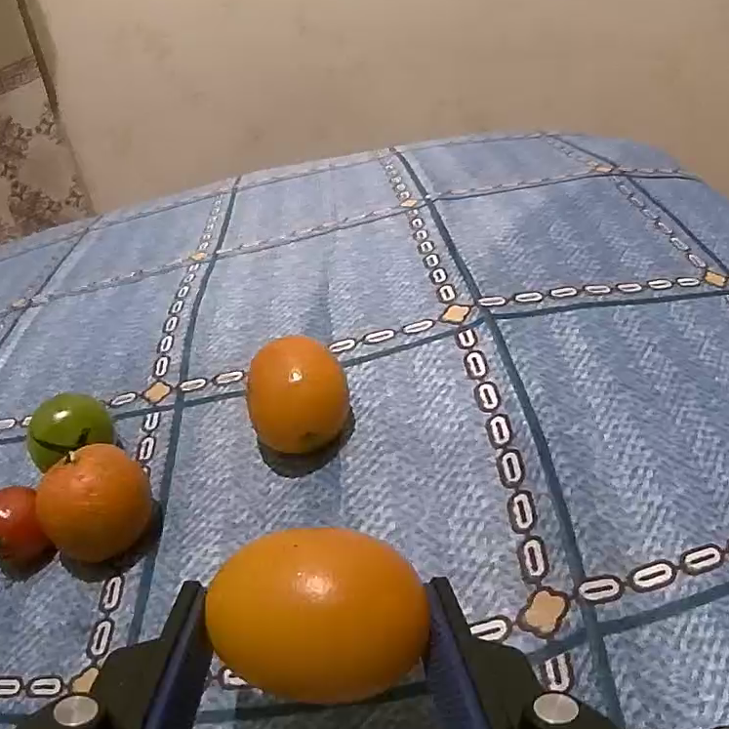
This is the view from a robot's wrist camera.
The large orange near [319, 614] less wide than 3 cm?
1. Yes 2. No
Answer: 2.
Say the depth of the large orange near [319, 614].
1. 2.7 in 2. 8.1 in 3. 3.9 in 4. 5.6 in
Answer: 3.
